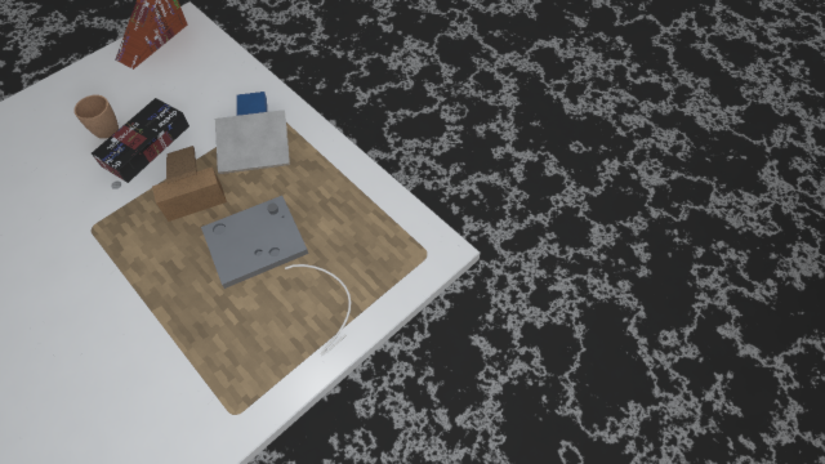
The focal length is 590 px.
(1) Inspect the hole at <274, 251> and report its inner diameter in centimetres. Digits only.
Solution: 2
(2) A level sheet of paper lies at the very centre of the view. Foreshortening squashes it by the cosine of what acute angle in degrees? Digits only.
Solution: 31
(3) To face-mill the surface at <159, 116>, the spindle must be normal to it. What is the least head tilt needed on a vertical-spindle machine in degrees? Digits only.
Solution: 0
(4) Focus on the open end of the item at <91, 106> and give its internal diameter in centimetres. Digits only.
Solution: 6
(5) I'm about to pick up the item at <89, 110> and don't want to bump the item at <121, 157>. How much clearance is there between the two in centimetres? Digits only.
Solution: 3
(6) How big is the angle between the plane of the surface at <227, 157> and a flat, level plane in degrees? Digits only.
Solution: 12
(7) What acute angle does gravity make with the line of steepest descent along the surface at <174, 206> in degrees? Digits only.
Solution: 0
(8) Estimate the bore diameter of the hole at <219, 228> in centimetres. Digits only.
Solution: 2
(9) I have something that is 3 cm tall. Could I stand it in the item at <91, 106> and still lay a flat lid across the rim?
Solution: yes
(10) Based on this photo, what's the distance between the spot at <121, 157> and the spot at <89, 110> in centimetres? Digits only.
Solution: 15
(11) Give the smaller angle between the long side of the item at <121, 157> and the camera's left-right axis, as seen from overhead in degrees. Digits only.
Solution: 57
